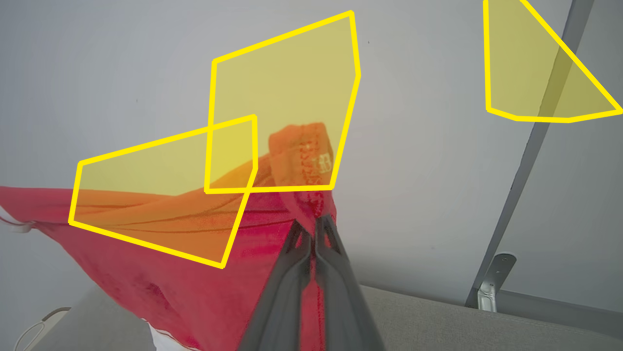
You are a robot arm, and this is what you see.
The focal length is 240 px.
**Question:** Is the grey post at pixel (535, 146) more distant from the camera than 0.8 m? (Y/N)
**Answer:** N

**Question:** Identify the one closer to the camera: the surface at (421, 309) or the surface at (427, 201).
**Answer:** Closer: the surface at (421, 309)

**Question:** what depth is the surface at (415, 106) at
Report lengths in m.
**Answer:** Roughly 0.374 m.

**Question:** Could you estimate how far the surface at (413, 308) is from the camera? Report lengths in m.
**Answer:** I'd say 0.384 m.

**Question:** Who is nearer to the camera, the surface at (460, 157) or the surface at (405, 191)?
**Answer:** That's the surface at (460, 157).

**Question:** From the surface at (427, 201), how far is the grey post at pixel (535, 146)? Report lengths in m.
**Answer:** Somewhere around 0.187 m.

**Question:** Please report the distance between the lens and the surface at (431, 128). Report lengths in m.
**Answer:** I'd say 0.385 m.

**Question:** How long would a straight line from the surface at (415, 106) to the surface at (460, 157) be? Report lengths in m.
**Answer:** ~0.120 m

